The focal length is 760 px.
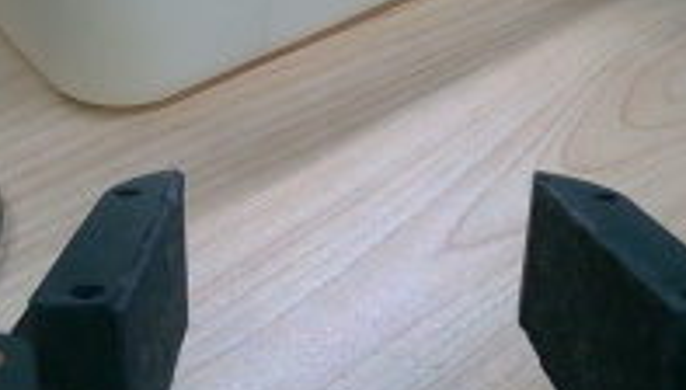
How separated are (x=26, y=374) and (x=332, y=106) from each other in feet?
0.514

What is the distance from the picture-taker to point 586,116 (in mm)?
221

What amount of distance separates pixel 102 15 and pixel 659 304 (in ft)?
0.475

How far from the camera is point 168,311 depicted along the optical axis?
0.091 meters

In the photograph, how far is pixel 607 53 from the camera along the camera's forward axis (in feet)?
0.806

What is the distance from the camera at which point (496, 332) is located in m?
0.164

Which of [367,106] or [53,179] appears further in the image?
[367,106]

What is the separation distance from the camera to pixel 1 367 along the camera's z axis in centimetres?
6.5

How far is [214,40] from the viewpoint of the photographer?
0.200 m

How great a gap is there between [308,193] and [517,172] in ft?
0.183

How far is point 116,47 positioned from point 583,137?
128mm

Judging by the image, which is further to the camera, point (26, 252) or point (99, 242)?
point (26, 252)

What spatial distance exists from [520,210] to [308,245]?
0.055 meters

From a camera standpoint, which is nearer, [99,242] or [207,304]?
[99,242]

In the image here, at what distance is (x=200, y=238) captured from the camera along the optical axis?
17.3 cm

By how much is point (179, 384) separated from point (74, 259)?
2.96 inches

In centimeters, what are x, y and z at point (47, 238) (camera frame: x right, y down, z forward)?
(-6.8, 1.0, 16.8)

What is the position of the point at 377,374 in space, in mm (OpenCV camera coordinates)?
(7, 36, 153)

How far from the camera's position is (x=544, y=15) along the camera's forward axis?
259 mm

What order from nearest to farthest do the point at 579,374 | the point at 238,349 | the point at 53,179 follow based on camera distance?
the point at 579,374, the point at 238,349, the point at 53,179

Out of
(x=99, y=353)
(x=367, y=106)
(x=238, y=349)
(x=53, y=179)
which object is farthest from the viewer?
(x=367, y=106)

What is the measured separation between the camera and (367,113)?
0.697ft

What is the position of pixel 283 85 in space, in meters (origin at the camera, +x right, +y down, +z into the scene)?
(-0.018, -0.032, 0.218)
